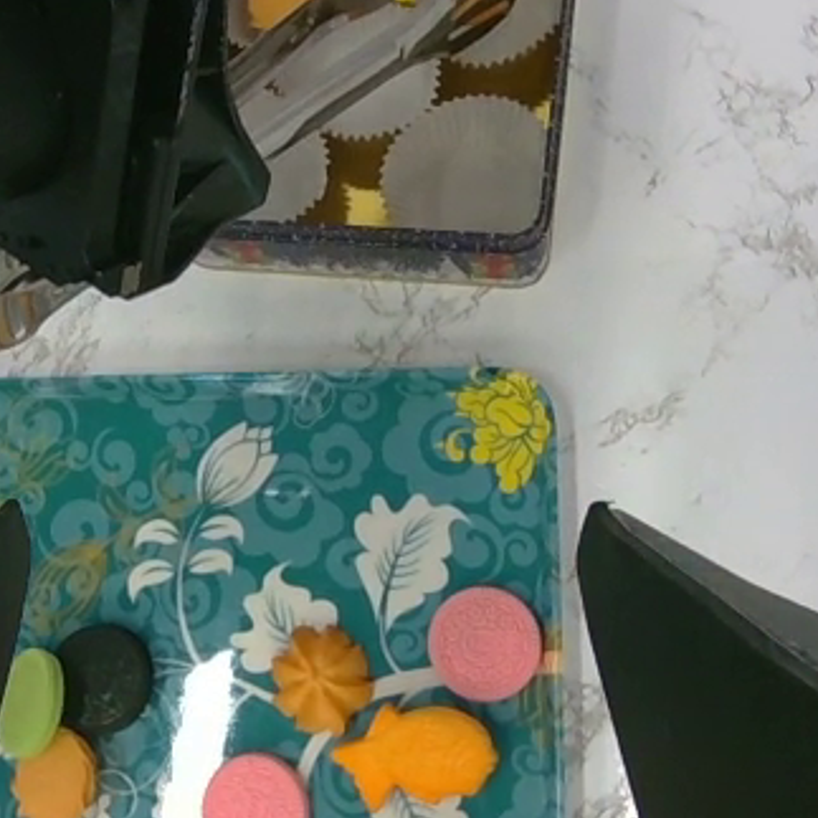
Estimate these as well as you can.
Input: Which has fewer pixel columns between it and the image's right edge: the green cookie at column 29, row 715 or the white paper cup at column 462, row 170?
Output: the white paper cup
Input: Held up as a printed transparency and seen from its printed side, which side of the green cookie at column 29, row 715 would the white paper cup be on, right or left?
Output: right
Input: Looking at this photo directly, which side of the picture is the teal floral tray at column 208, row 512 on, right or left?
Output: left
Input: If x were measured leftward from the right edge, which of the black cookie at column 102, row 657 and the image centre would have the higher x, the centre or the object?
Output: the object
